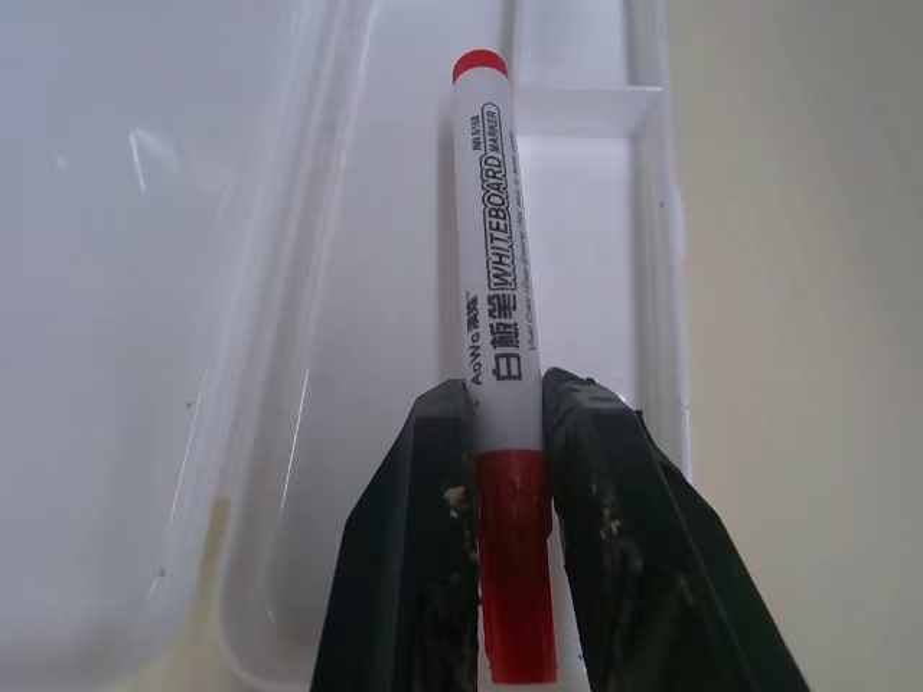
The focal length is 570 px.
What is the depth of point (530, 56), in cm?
16.1
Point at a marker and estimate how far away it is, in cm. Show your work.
Location: (498, 309)
Edge pixels: (466, 369), (538, 364)
Apparent span = sqrt((538 - 466)^2 + (369 - 364)^2) = 72 px
Real span ≈ 1.2 cm
Depth = focal length * real span / apparent span = 570 * 1.2 / 72 = 9.5 cm
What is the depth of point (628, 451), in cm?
7.1
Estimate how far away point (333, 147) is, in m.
0.154
